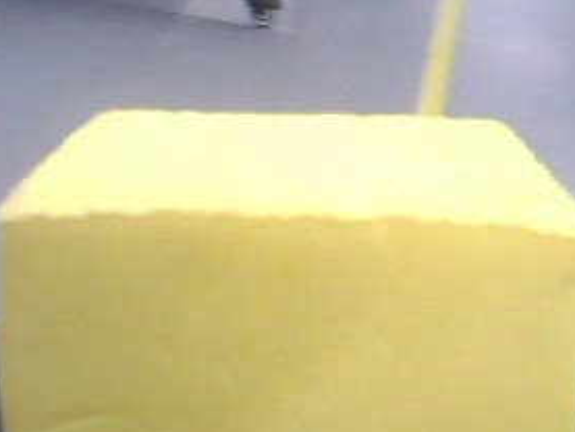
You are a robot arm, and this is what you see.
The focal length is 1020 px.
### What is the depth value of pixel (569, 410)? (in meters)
About 0.092 meters.

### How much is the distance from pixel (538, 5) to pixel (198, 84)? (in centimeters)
About 111.3 centimeters.

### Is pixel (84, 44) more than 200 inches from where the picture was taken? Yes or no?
No.

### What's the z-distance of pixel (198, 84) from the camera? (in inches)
About 89.4 inches.

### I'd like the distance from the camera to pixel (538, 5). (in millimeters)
About 2843 millimeters.

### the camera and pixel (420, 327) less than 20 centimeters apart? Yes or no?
Yes.

